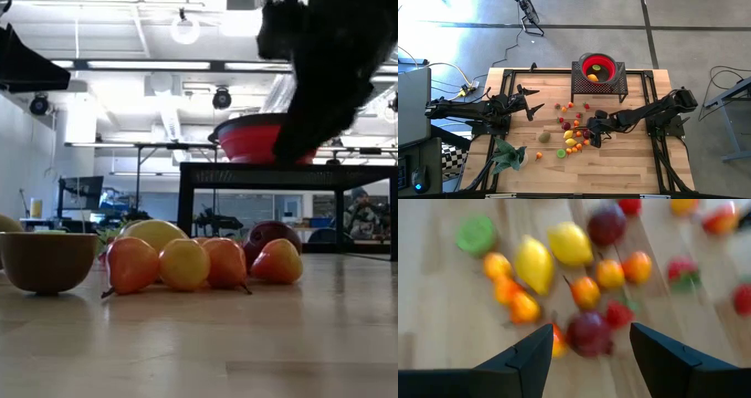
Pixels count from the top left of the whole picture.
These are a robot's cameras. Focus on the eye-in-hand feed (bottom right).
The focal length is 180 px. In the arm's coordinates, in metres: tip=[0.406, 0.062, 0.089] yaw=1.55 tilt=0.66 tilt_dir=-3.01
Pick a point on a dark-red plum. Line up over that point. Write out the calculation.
Dark-red plum: pixel (588, 333)
Where the gripper would land: (597, 337)
Error right in the image ≈ -0.008 m
Error up in the image ≈ 0.003 m
Image right, in the arm's axes = (cos(yaw), sin(yaw)) = (cos(1.55), sin(1.55)) = (0.021, 1.000)
Image up, in the arm's axes = (-sin(yaw), cos(yaw)) = (-1.000, 0.021)
Move = error right * image right + error up * image up = -0.008 * (0.021, 1.000) + 0.003 * (-1.000, 0.021) = (-0.003, -0.008) m
Goal = tip + move = (0.406, 0.062) + (-0.003, -0.008) = (0.403, 0.054) m
Distance to move = sqrt((-0.003)^2 + (-0.008)^2) = 0.009 m
Lined up before moving (within 0.02 m)? 0.009 < 0.02, so yes
